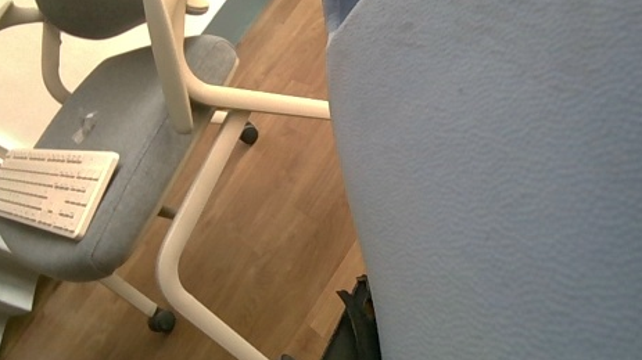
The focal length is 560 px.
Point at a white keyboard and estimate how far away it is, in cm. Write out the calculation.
Position in the image: (50, 190)
Edge pixels: (35, 228), (60, 150)
Span in the image = √((60 - 35)² + (228 - 150)²) = 82 px
Real span ≈ 12.9 cm
Depth = focal length · real span / span in the image = 560 · 12.9 / 82 = 88.1 cm
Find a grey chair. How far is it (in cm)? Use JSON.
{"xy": [119, 114], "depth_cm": 84.6}
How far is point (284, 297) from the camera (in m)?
1.089
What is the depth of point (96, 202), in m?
0.753
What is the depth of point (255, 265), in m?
1.190
